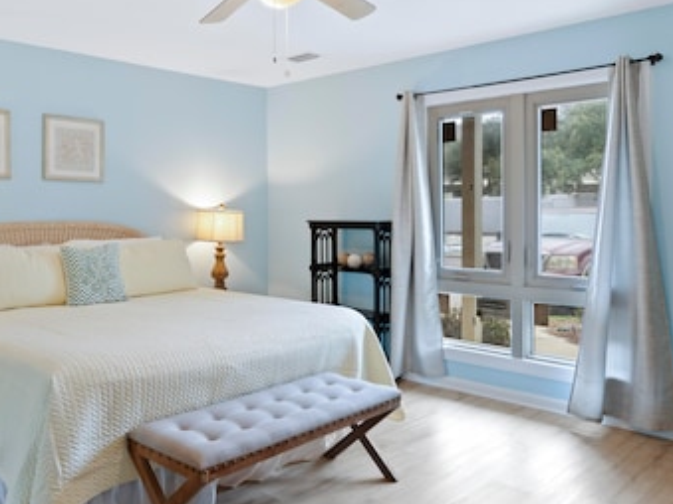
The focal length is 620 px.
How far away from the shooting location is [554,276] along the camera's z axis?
4.07 m

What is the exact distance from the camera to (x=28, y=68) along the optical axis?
390 cm

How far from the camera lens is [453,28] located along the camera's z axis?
3.81 metres

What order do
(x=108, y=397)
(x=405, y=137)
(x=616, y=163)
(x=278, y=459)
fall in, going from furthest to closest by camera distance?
(x=405, y=137) → (x=616, y=163) → (x=278, y=459) → (x=108, y=397)

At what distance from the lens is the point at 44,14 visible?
3320 millimetres

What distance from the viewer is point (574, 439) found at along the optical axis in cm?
358

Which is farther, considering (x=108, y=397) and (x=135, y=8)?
(x=135, y=8)

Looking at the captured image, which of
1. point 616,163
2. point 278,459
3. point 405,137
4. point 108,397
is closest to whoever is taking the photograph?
point 108,397

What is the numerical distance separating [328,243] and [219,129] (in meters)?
1.34

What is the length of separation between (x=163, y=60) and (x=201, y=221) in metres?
1.27

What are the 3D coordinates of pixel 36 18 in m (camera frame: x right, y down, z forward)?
(-1.75, -1.36, 3.38)

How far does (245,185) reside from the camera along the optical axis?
211 inches

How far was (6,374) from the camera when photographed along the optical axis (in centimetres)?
234

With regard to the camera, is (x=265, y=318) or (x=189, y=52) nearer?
(x=265, y=318)

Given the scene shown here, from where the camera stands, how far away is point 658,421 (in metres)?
3.52

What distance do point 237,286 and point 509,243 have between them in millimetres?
2311

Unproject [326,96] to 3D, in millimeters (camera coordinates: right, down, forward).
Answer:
(-93, -1292, 5042)

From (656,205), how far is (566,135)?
705 millimetres

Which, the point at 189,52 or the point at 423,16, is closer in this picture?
the point at 423,16

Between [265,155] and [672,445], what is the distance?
3664 millimetres

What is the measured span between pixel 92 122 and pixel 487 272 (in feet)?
9.78

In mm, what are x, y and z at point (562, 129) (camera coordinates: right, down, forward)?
(1414, -779, 3997)

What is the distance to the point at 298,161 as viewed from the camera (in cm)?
527
